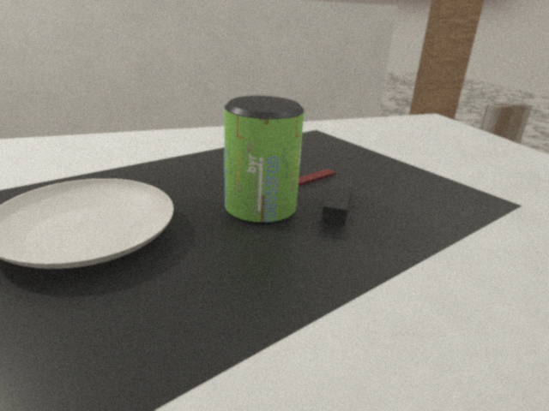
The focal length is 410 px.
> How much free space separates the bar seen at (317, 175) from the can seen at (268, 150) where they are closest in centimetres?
~4 cm
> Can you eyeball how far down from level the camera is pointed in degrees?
~27 deg
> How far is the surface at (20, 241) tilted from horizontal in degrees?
~22 deg
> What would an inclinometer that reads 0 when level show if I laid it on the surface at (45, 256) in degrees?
~2 deg
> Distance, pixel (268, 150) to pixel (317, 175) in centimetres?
~16 cm
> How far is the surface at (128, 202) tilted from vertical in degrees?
~64 deg
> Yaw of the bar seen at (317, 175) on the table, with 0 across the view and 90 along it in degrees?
~40 deg
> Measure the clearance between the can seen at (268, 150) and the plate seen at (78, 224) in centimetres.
~5 cm
